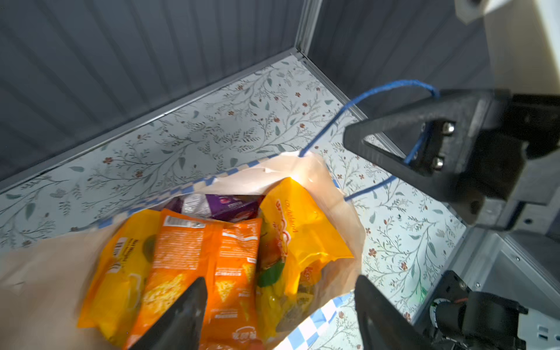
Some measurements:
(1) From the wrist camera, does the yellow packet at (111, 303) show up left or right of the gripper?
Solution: Left
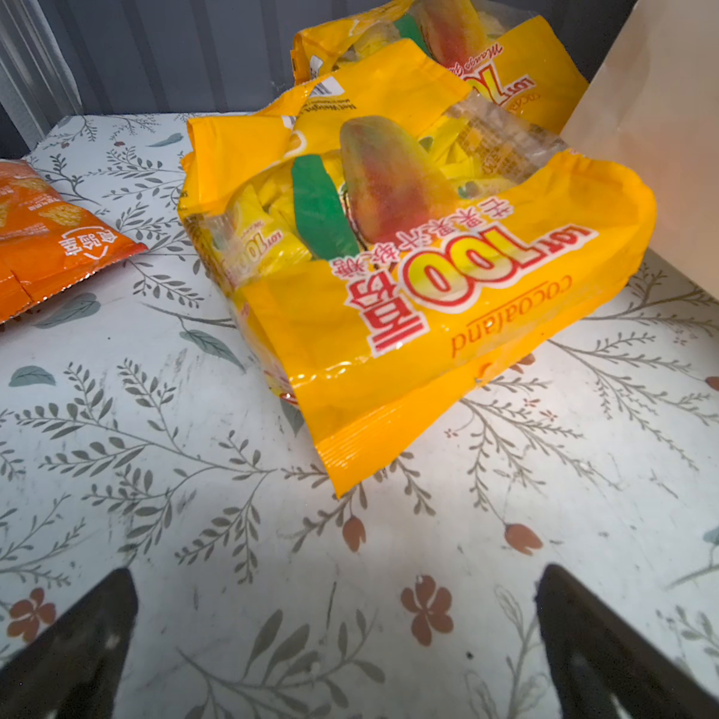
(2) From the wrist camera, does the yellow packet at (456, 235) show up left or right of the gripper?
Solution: Right
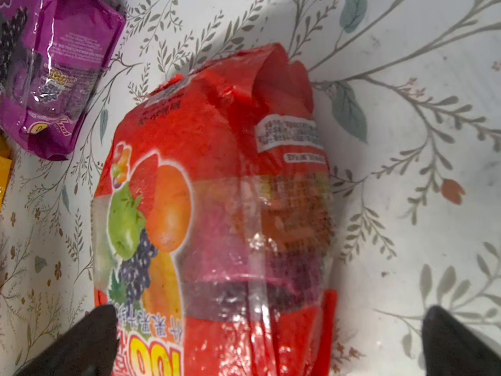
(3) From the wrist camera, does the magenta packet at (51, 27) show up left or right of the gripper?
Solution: Left
